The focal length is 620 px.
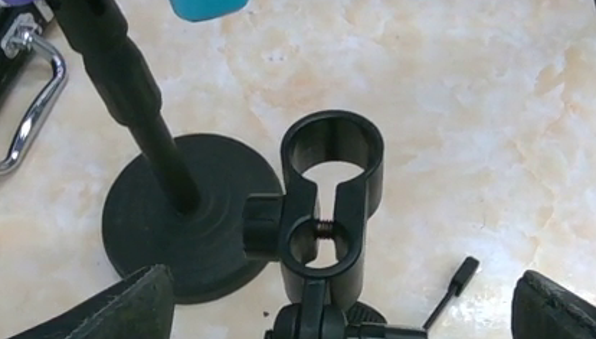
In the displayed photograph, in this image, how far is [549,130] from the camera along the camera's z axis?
15.27 inches

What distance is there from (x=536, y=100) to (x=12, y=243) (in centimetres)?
34.4

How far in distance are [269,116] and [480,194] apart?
14.6 centimetres

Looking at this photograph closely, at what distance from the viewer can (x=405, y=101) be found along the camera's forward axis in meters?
0.413

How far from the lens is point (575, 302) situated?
0.114 meters

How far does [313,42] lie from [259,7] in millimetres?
54

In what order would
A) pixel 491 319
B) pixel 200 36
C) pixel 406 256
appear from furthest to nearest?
1. pixel 200 36
2. pixel 406 256
3. pixel 491 319

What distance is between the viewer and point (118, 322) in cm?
11.6

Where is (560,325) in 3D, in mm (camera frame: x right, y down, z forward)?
(49, 29, 111)

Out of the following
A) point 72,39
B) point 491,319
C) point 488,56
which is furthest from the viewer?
point 488,56

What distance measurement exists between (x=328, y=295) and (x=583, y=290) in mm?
243

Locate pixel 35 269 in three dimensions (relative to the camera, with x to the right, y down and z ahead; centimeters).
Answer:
(-15.7, 6.0, 37.8)

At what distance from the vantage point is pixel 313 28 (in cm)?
45.7

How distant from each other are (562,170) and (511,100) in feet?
0.197

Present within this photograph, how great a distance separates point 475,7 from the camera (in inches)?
17.71

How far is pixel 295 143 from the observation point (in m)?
0.175

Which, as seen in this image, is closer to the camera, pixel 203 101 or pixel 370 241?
pixel 370 241

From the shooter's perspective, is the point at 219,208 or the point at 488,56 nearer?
the point at 219,208

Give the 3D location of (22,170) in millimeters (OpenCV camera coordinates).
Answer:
(-180, 1, 418)

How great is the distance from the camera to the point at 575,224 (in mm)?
353

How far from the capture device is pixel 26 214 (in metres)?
0.400

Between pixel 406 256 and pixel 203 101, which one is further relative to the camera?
pixel 203 101

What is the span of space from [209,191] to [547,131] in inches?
8.45
